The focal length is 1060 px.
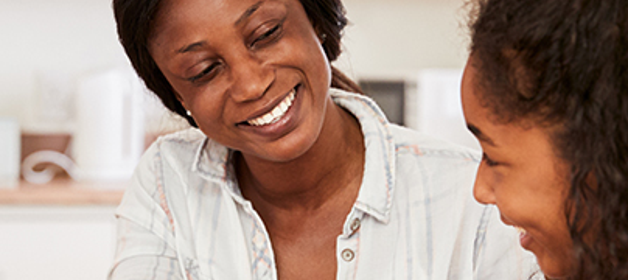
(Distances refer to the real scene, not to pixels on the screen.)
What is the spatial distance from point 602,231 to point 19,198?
211cm

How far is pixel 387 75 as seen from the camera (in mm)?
3283

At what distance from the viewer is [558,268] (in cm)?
87

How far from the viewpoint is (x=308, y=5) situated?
132cm

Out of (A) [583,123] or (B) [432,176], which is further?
(B) [432,176]

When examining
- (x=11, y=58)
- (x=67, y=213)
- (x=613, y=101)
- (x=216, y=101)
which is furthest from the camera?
(x=11, y=58)

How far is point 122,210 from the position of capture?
1359mm

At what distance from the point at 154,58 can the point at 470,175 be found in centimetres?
41

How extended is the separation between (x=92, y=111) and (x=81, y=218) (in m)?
0.42

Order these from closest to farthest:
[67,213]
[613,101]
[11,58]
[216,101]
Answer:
[613,101] < [216,101] < [67,213] < [11,58]

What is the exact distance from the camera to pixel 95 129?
9.98 ft

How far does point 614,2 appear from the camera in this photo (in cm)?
73

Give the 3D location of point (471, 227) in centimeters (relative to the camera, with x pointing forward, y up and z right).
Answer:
(130, -11, 19)

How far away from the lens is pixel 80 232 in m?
2.72

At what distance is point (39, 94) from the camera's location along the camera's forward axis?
3.22m

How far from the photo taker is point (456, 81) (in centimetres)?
316

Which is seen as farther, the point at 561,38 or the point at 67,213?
the point at 67,213

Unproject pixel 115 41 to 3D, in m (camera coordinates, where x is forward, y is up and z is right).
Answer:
(3.36, 0.32, -0.63)

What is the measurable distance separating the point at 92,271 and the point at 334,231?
4.98 feet

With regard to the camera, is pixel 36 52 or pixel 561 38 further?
pixel 36 52

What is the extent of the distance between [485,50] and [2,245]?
2094mm

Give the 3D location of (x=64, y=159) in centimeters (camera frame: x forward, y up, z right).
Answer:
(318, -6, -75)

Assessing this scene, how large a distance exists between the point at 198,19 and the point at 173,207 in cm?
27
